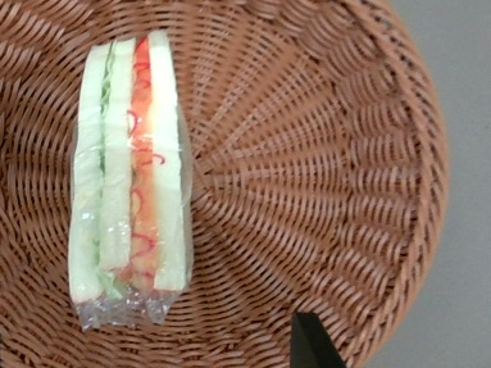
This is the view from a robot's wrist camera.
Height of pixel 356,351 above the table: 0.06 m
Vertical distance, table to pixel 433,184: 0.06 m
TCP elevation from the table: 0.17 m
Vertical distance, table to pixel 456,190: 0.00 m
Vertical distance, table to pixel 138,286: 0.13 m
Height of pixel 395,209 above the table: 0.04 m
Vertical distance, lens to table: 0.32 m
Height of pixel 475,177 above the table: 0.00 m
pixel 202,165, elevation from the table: 0.02 m
